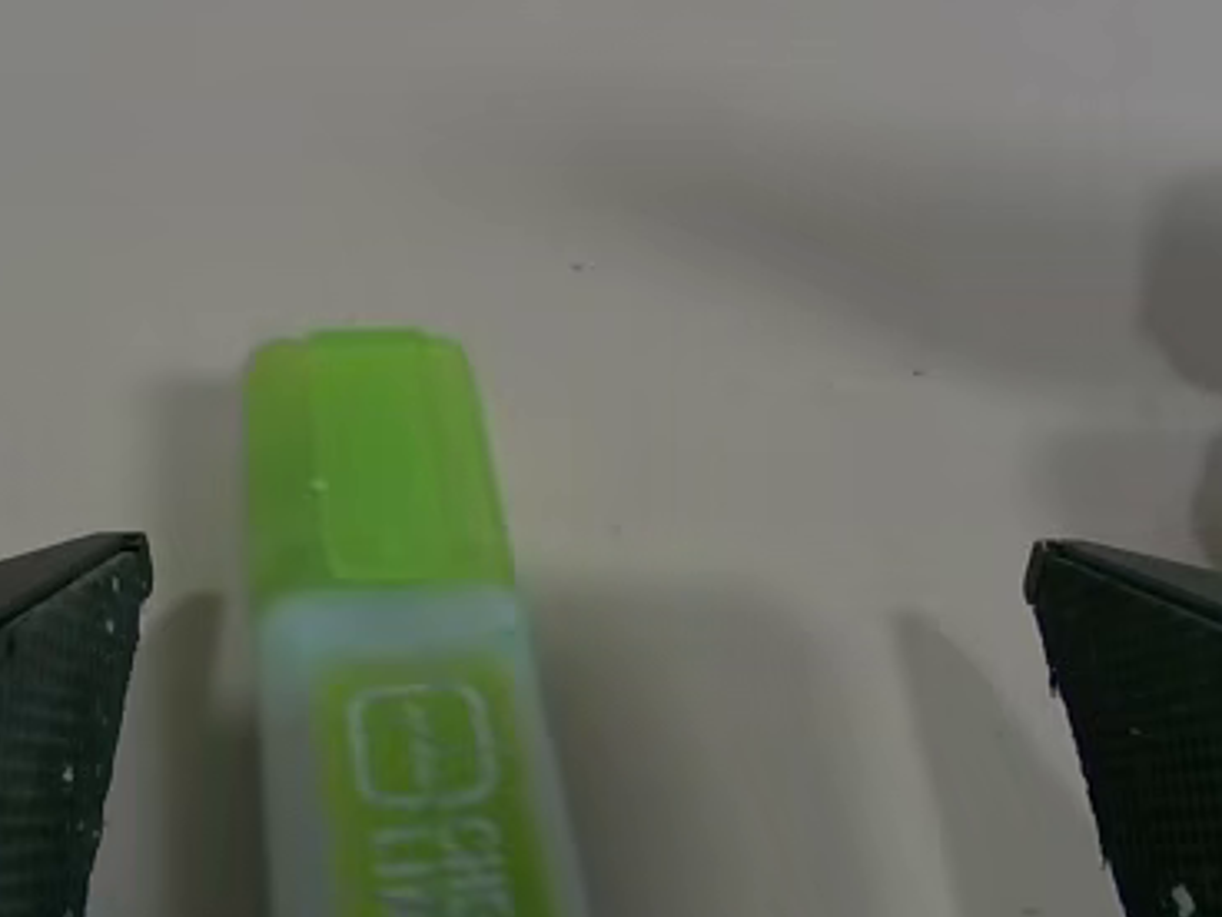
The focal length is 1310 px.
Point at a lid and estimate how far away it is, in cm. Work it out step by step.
Position in the image: (363, 420)
Edges: (248, 471), (486, 451)
Size in the image = √((486 - 248)² + (471 - 451)²) = 239 px
True size ≈ 2.0 cm
Distance from the camera = focal length · true size / size in the image = 1310 · 2.0 / 239 = 11.0 cm
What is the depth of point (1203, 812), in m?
0.078
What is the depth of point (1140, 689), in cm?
8.6
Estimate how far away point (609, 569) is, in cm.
12.6
